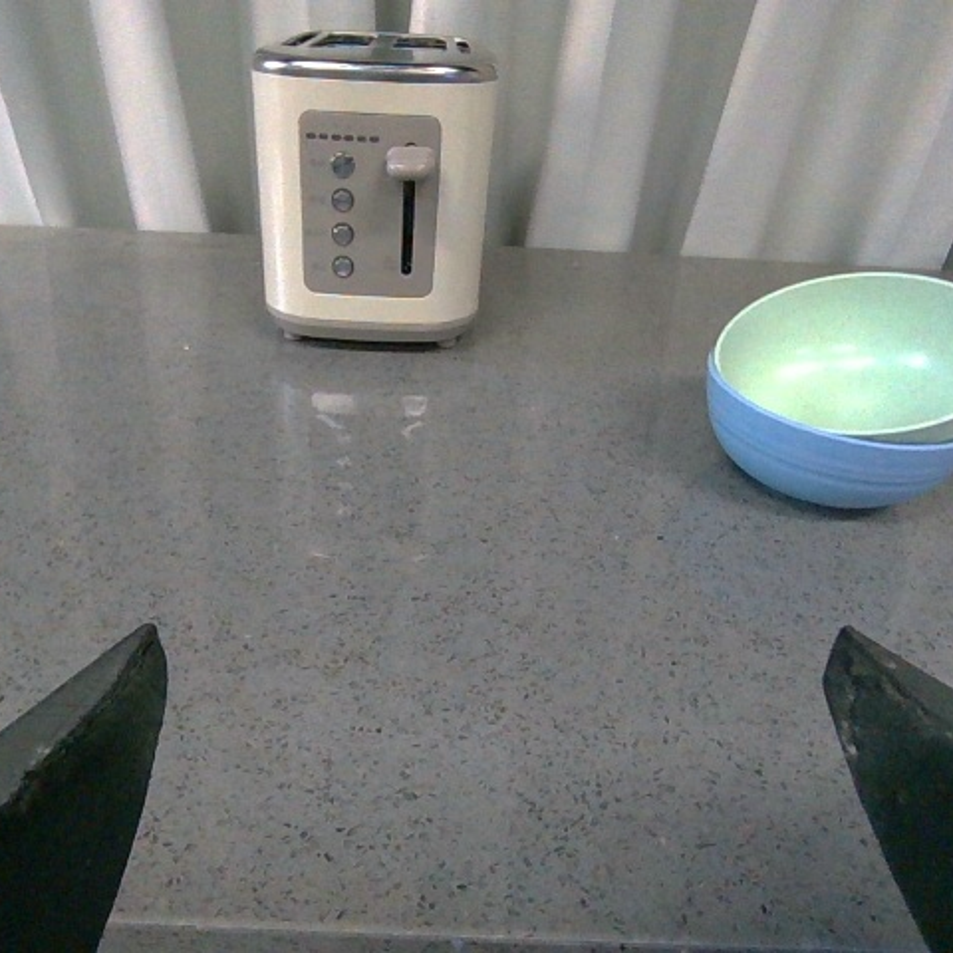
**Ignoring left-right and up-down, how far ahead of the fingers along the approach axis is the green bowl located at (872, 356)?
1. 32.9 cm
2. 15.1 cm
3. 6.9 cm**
1.

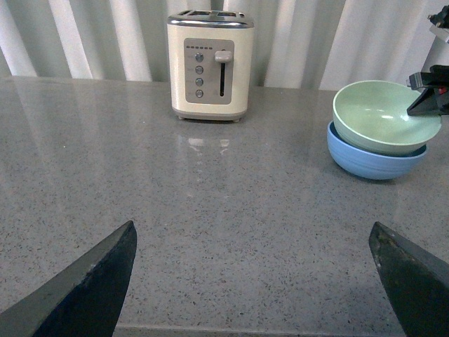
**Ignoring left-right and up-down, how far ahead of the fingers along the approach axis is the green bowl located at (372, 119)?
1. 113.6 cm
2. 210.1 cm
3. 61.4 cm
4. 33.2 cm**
4.

